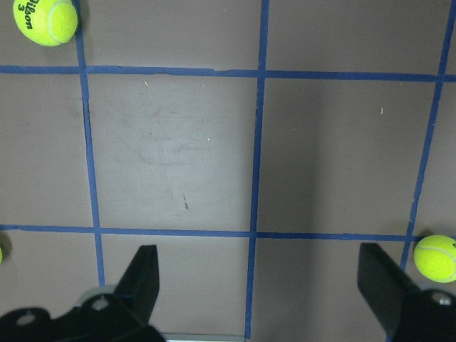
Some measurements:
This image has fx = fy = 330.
(1) How far are the pincers' tips from the tennis ball at (48, 21)? Round it. Spell it out.
Solution: fourteen inches
